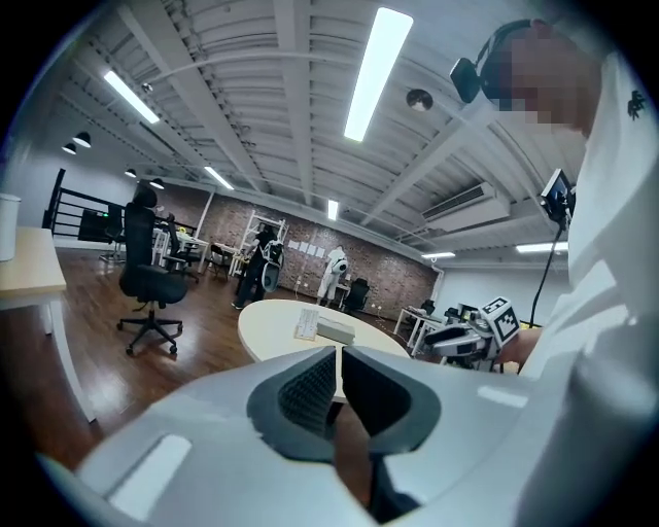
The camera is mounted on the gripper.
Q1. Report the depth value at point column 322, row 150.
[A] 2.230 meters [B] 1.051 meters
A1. [A] 2.230 meters

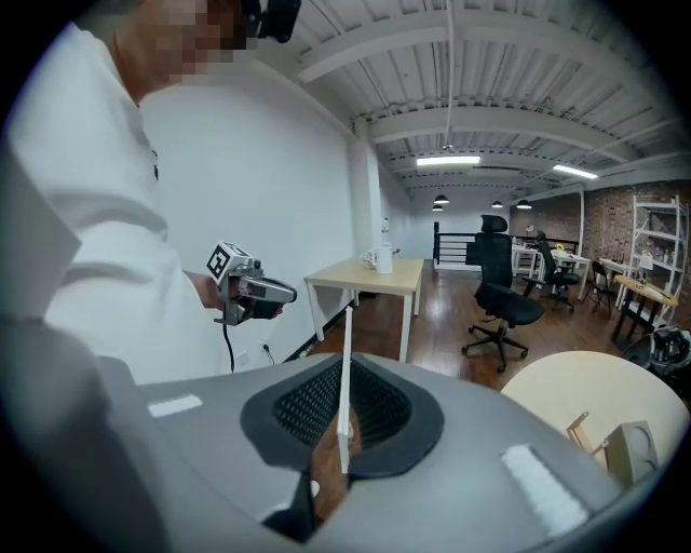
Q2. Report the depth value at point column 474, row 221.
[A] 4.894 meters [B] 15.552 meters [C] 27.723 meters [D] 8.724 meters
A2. [A] 4.894 meters

